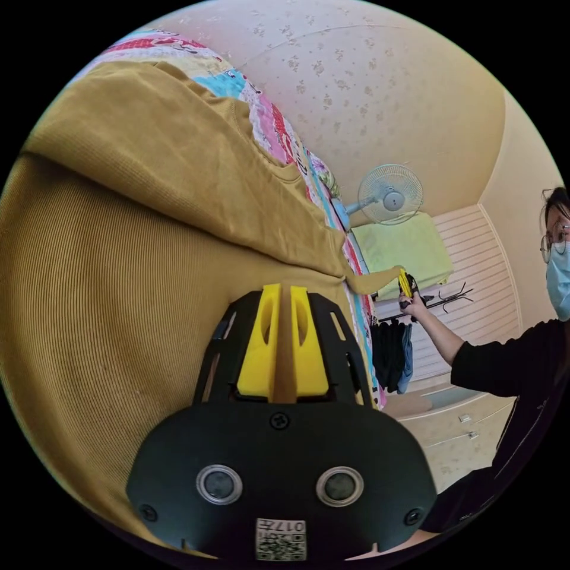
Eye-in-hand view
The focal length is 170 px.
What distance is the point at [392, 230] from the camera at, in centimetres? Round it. Its depth is about 158 cm.
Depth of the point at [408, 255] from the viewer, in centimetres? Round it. That's 150 cm.
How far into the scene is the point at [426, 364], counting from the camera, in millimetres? The depth is 1513 mm.
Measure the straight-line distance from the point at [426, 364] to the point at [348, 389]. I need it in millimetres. They're about 2394 mm apart.
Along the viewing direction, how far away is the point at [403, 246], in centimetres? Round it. The camera is 152 cm from the point at [403, 246].
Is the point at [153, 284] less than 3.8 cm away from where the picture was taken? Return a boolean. false
